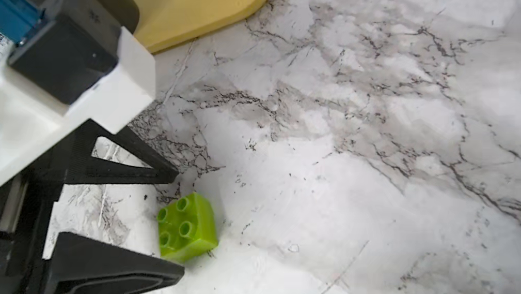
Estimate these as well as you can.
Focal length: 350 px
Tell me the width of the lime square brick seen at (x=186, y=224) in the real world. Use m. 0.037 metres
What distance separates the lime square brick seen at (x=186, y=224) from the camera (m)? 0.220 metres
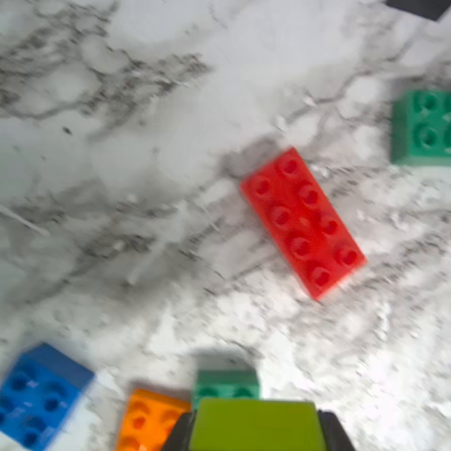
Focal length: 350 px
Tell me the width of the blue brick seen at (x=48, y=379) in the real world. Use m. 0.029 metres
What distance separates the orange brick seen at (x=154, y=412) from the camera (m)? 0.161 metres
